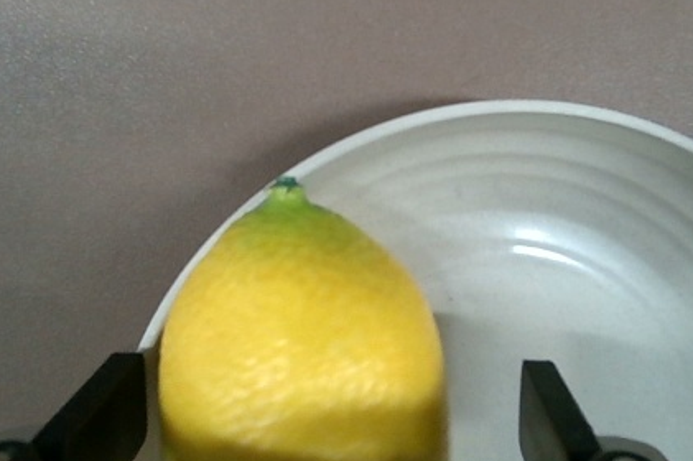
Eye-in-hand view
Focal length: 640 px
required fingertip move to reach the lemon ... 0.1 cm left / 2.7 cm up / 5.2 cm back.
